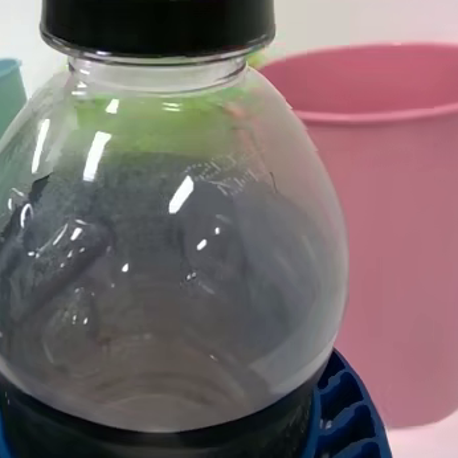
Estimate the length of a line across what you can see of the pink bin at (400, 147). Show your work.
Real span ≈ 23.8 cm
Edges: (369, 46), (369, 387)
Span in pixels = 387 - 46 = 341 px
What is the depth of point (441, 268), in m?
0.290
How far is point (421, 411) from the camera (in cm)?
33.7
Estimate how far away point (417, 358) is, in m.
0.317
